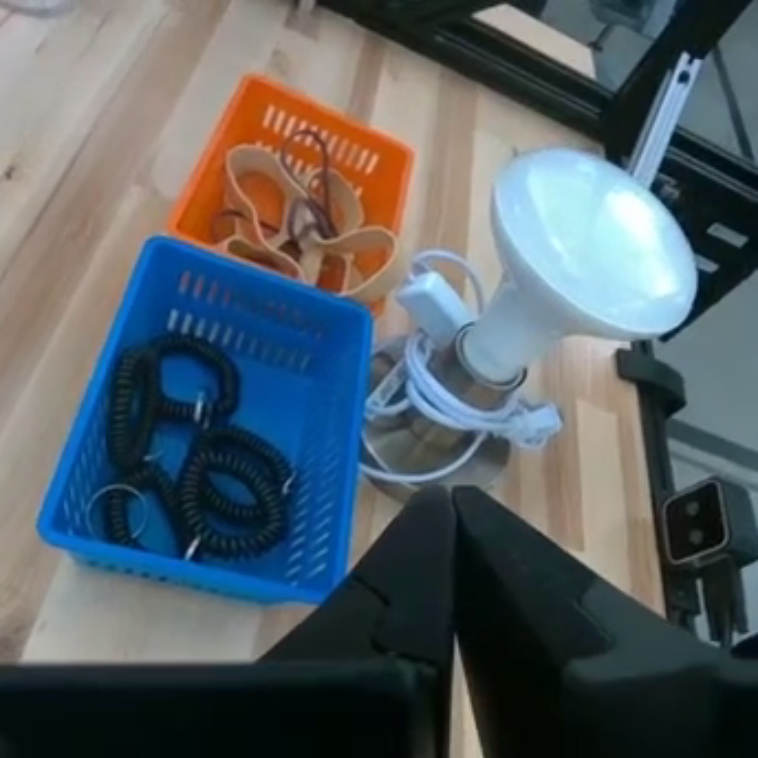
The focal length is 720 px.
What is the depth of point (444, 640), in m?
0.06
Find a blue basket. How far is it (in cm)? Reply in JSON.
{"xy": [291, 331], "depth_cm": 36.9}
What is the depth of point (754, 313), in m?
2.42
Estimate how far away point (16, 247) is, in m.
0.37
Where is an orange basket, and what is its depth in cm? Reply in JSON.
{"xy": [272, 111], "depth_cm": 44.1}
